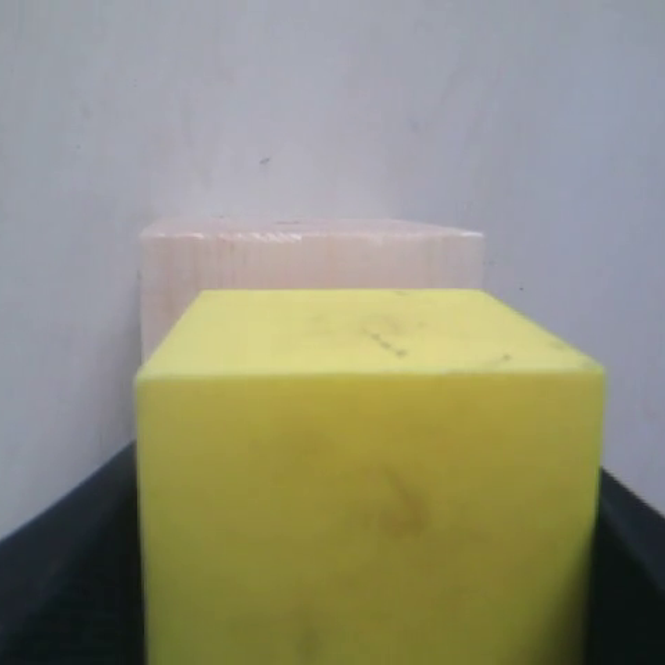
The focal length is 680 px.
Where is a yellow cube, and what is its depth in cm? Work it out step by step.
Location: (369, 463)
Opposite edges: (139, 477), (597, 477)
Size in the image = 597 - 139 = 458 px
Physical size ≈ 5.9 cm
Depth = focal length * physical size / size in the image = 680 * 5.9 / 458 = 8.8 cm
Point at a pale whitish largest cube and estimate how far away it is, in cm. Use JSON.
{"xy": [222, 252], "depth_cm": 14.9}
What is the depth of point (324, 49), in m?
0.226
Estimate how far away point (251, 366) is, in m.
0.086
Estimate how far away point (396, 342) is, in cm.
9.8
